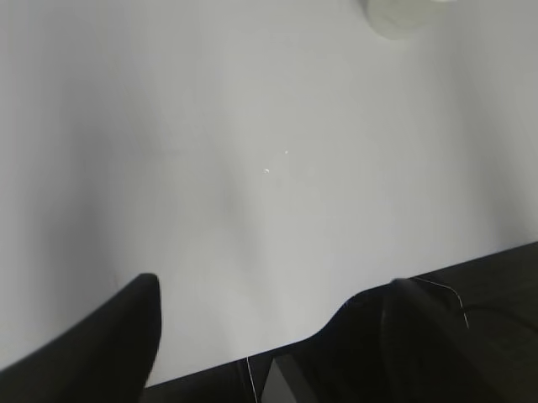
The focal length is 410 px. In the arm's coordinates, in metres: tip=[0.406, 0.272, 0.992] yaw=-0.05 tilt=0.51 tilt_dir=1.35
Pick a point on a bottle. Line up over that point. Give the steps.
Bottle: pixel (392, 18)
Spot straight below the gripper: (246, 261)
Error right in the image ≈ 0.123 m
Error up in the image ≈ 0.207 m
Image right, in the arm's axes = (cos(yaw), sin(yaw)) = (cos(-0.05), sin(-0.05)) = (0.999, -0.050)
Image up, in the arm's axes = (-sin(yaw), cos(yaw)) = (0.050, 0.999)
Move = error right * image right + error up * image up = 0.123 * (0.999, -0.050) + 0.207 * (0.050, 0.999) = (0.133, 0.201) m
Goal = tip + move = (0.406, 0.272) + (0.133, 0.201) = (0.539, 0.473) m
Length of the move = sqrt(0.133^2 + 0.201^2) = 0.241 m
Lined up to begin with (within 0.02 m)? 0.241 >= 0.02, so no
